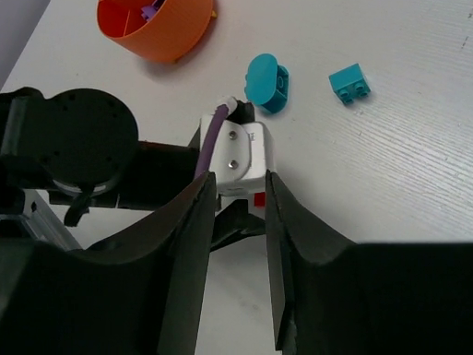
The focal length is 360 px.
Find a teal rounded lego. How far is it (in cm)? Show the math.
Location: (266, 78)
Edge pixels: (264, 109), (269, 53)
Apparent size = sqrt((269 - 264)**2 + (109 - 53)**2) = 56 px
Actual size ~ 6.5 cm
Distance = focal length * actual size / apparent size = 360 * 6.5 / 56 = 41.8 cm
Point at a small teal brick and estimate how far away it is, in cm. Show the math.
Location: (350, 87)
Edge pixels: (334, 92), (364, 77)
Apparent size = sqrt((364 - 334)**2 + (92 - 77)**2) = 34 px
Actual size ~ 3.1 cm
Distance = focal length * actual size / apparent size = 360 * 3.1 / 34 = 32.8 cm
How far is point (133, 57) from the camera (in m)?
0.591
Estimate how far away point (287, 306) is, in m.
0.064
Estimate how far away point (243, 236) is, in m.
0.356
